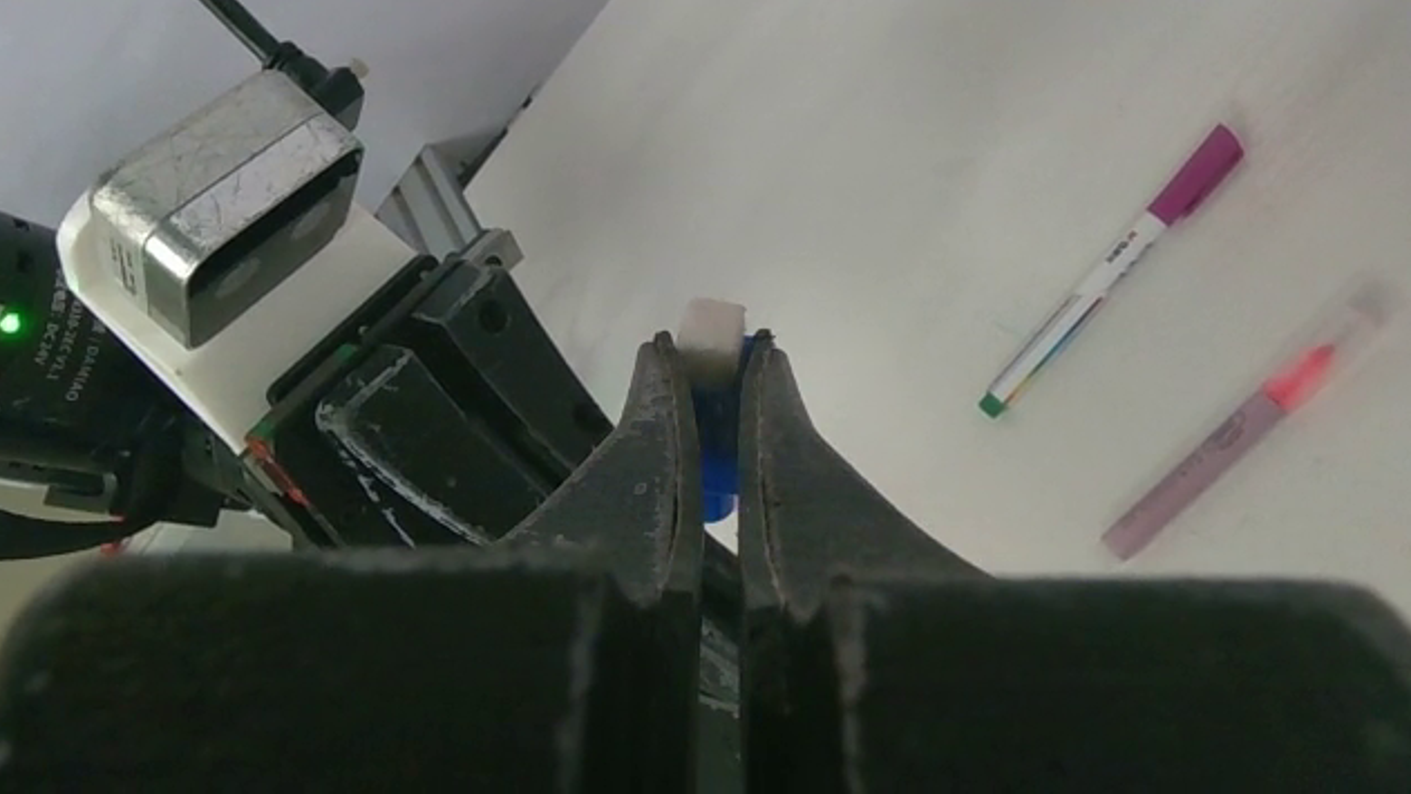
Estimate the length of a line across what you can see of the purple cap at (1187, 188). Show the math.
Physical size ~ 4.0 cm
Endpoints: (1160, 219), (1233, 137)
Apparent size = sqrt((1233 - 1160)**2 + (219 - 137)**2) = 110 px
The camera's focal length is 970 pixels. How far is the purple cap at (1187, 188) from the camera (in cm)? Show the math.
Distance from the camera = focal length * physical size / apparent size = 970 * 4.0 / 110 = 35.3 cm
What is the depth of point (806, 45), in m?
0.52
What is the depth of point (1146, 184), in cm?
37.9
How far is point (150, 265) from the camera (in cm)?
16.4
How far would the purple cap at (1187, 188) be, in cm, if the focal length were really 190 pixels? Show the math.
Distance from the camera = focal length * physical size / apparent size = 190 * 4.0 / 110 = 6.9 cm
